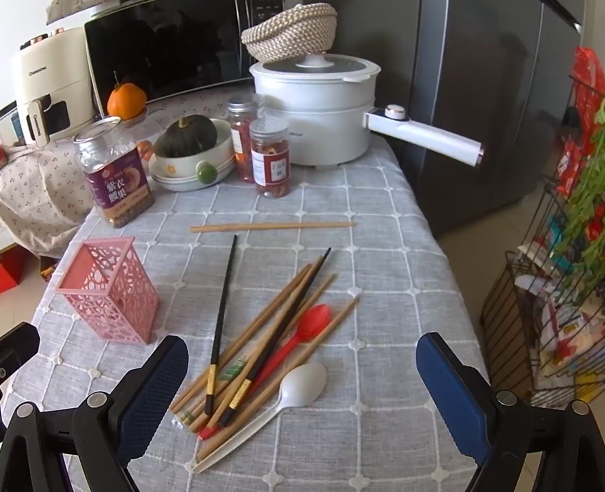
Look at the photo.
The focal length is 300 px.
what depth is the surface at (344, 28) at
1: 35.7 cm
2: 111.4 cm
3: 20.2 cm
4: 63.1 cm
4: 63.1 cm
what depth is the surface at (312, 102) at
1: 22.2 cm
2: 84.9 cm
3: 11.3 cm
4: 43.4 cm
4: 43.4 cm
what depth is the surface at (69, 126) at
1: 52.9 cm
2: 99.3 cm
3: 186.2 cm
1: 52.9 cm
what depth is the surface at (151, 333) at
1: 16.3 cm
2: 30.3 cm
2: 30.3 cm
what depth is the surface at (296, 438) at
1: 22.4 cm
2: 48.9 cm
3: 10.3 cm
1: 22.4 cm
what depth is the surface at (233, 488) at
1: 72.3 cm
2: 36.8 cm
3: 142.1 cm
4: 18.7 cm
4: 18.7 cm
